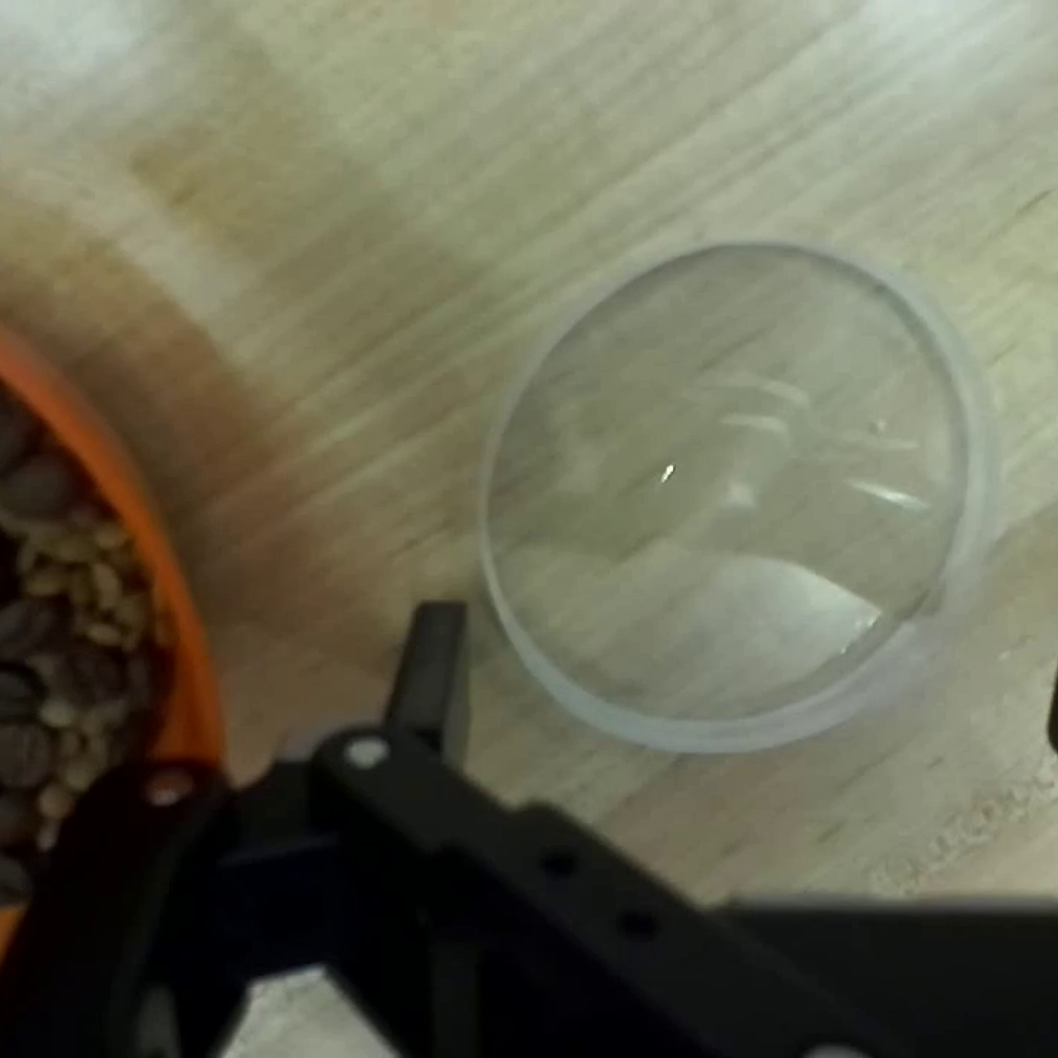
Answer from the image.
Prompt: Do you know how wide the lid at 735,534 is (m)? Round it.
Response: approx. 0.08 m

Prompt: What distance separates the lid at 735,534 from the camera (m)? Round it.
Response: approx. 0.16 m

